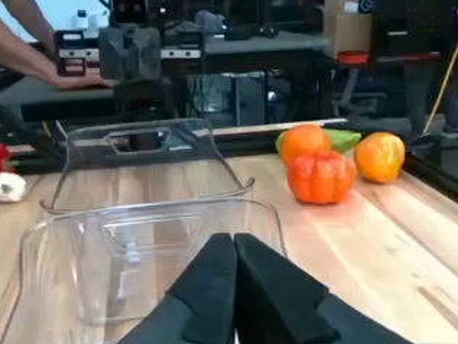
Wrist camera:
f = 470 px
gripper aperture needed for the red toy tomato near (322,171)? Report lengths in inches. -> 3.2
